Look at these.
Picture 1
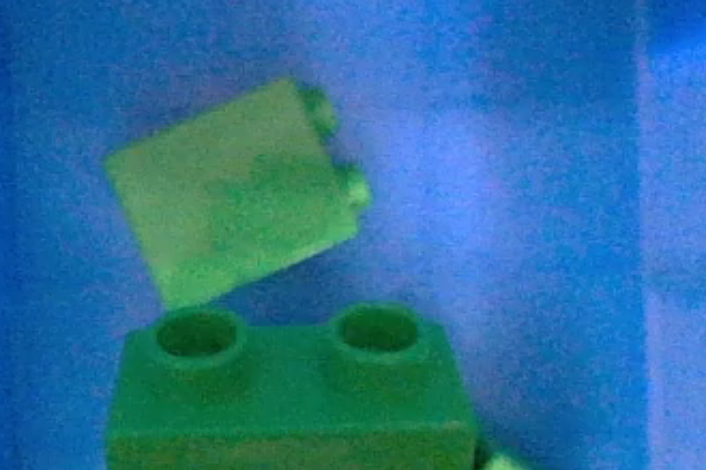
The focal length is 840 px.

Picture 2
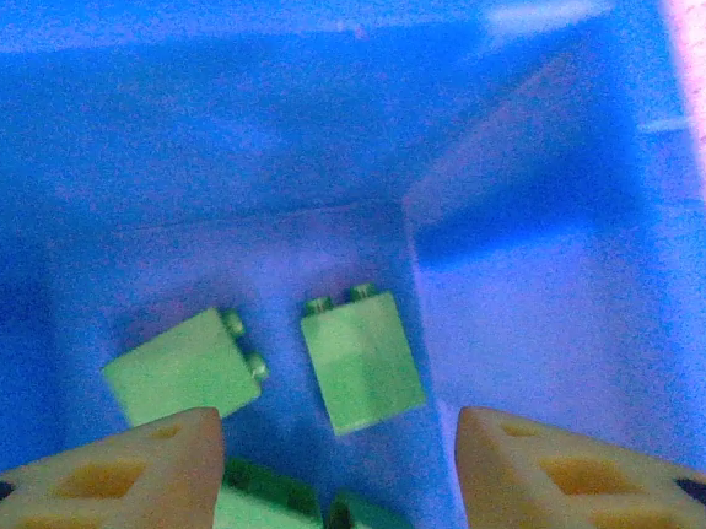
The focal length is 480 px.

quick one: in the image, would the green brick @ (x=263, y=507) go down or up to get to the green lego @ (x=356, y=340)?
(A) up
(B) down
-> A
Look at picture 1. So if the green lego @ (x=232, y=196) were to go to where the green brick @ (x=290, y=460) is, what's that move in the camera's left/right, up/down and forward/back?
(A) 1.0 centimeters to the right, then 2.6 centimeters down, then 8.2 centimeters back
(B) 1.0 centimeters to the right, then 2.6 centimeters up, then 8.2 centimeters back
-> A
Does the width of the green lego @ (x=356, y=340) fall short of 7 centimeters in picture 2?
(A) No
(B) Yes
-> B
